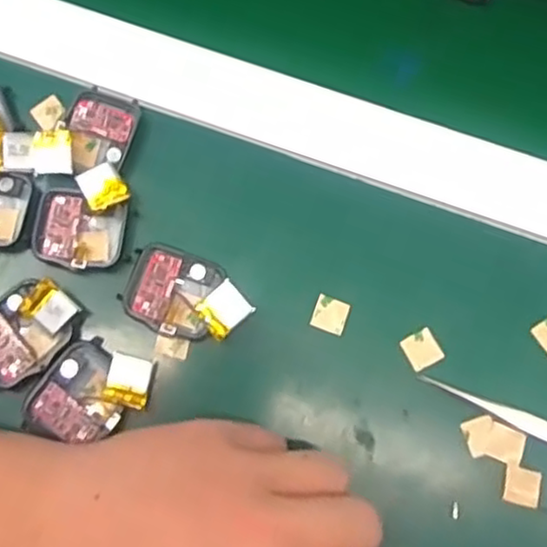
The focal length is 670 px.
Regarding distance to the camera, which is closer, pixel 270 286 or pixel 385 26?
pixel 270 286

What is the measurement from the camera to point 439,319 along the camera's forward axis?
370mm

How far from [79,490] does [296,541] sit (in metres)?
0.078

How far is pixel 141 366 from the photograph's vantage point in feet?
0.982

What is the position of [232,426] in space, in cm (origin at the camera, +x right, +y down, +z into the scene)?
(-1.8, 6.0, 28.2)

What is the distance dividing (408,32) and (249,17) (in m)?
0.172

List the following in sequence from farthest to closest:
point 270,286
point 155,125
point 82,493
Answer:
point 270,286
point 155,125
point 82,493

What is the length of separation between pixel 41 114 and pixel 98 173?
52 millimetres

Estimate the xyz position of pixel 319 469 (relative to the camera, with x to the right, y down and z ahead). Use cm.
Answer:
(1.6, 7.5, 27.9)

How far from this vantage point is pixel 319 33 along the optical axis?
0.681 m

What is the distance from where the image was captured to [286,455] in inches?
10.82

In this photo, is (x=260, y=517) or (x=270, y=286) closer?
(x=260, y=517)

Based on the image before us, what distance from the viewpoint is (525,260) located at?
36.3 cm

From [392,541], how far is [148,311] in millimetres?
146

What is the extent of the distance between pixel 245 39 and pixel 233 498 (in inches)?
20.42

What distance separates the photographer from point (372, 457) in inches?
12.57

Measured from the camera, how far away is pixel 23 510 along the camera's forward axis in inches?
9.44

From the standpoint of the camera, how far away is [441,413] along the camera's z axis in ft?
1.068

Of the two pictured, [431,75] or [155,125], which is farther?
[431,75]

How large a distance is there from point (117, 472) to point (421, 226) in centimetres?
20.3

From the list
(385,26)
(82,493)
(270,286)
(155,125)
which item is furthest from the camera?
(385,26)

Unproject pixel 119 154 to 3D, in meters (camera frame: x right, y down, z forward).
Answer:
(-0.076, -0.059, 0.317)

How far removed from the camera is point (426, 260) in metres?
0.369
